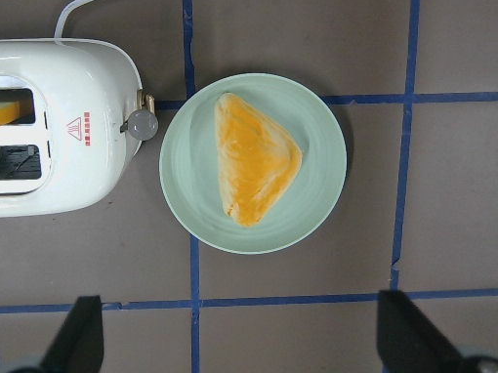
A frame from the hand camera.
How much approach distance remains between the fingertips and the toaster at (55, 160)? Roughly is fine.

approximately 7 in

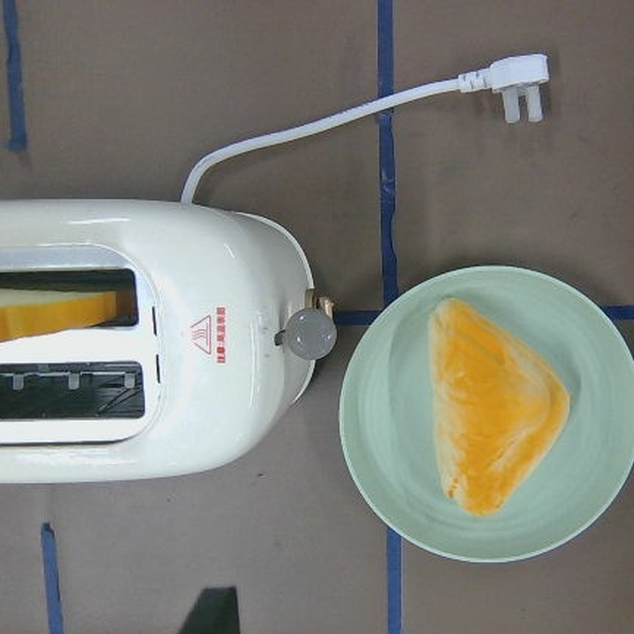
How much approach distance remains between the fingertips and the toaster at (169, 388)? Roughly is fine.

approximately 6 in

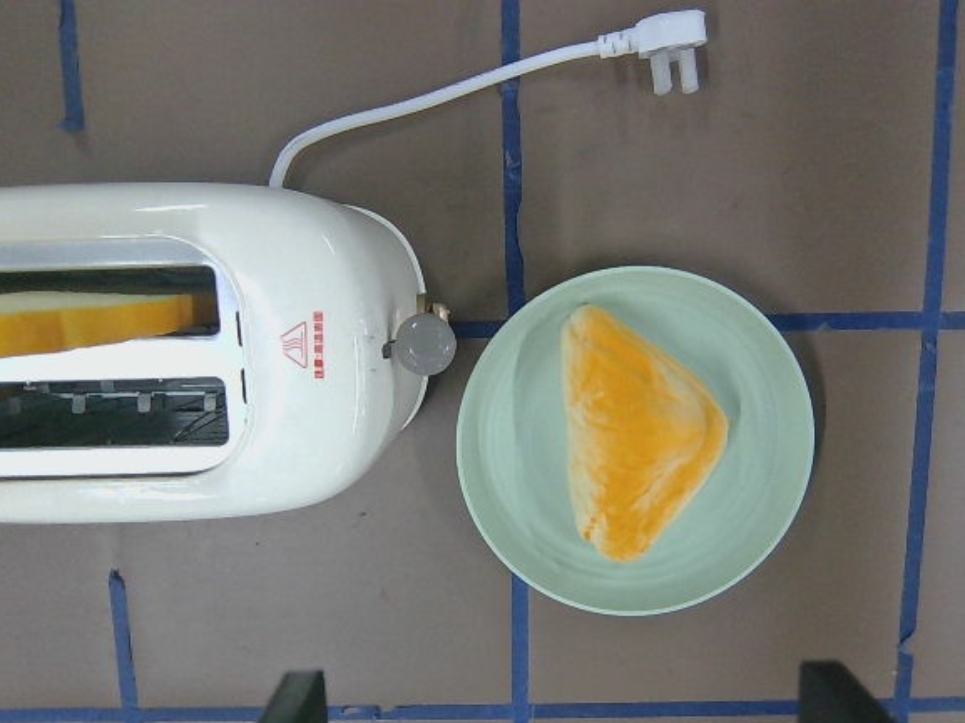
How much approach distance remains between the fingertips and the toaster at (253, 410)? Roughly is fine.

approximately 5 in

